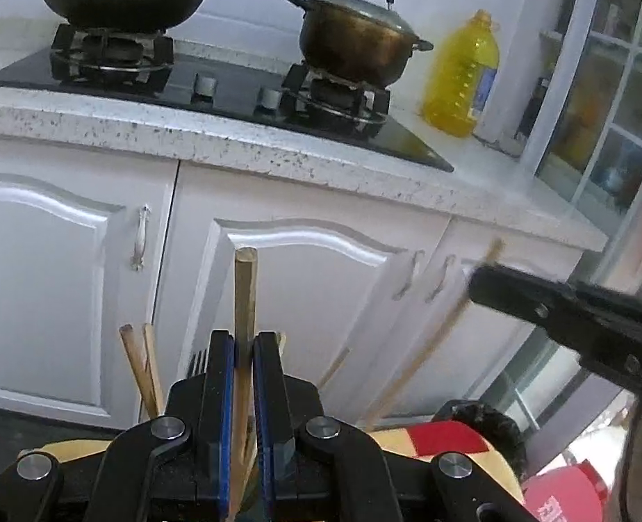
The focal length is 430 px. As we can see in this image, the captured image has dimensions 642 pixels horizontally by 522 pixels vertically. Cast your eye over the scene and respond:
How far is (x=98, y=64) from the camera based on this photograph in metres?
0.588

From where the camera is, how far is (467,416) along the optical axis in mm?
1012

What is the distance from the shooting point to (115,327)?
25.80 inches

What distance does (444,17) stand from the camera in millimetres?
1041

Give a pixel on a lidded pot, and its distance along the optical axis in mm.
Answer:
(354, 33), 689 mm

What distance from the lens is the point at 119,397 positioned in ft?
2.519

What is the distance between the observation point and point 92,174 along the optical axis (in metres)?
0.491

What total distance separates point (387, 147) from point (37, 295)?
2.011ft

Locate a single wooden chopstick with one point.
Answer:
(244, 304)

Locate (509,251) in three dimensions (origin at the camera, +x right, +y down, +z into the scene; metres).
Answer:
(0.374, -0.014, 0.787)

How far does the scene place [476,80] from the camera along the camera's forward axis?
38.66 inches

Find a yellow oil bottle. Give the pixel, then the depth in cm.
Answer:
[461,75], 101.2 cm

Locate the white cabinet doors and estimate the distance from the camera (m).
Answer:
[51,290], 0.578 m

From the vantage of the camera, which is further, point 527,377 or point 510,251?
point 527,377

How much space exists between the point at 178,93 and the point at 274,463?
60.4cm

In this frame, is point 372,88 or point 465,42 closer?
point 372,88

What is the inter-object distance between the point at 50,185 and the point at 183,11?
0.388 m

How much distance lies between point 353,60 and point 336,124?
149 mm

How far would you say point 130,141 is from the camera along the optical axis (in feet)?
1.514

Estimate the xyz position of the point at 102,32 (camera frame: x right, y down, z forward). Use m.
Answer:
(-0.350, -0.386, 0.573)

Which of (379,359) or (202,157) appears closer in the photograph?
(202,157)
